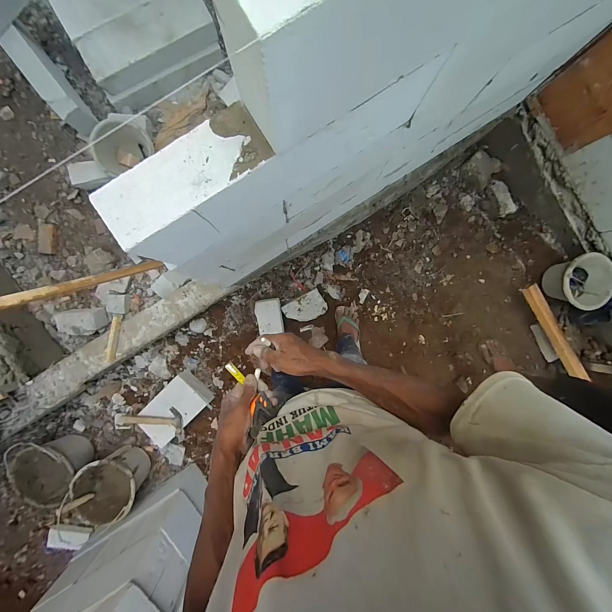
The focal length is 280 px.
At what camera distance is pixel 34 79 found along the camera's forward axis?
4.197 ft

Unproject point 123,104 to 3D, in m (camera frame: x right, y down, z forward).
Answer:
(-0.927, -1.024, 1.417)

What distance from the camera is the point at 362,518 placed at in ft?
0.759

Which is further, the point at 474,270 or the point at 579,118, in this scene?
the point at 474,270

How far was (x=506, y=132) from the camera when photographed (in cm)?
135.6

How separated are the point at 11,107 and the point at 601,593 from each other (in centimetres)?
248.4

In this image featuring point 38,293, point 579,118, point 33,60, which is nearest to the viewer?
point 38,293

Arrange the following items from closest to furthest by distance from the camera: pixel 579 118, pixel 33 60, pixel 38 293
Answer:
1. pixel 38 293
2. pixel 579 118
3. pixel 33 60

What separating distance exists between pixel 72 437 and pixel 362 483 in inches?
76.11

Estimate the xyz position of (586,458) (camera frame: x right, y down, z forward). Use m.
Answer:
(0.206, 0.112, 0.205)

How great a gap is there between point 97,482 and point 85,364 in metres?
0.672

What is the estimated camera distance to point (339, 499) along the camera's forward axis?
0.263 m

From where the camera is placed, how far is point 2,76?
1438 mm

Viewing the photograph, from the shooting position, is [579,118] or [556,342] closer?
[579,118]

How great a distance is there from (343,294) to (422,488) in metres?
1.256

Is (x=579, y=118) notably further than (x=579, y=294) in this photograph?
No

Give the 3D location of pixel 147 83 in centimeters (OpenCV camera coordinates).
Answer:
(-80.2, -112.4, 141.1)

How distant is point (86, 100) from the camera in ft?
4.693

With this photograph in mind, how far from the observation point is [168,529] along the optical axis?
1.135 metres

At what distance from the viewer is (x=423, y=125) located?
736 millimetres

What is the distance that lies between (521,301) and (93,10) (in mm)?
2476

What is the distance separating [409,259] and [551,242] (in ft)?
2.312

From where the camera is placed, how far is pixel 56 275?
5.034 ft
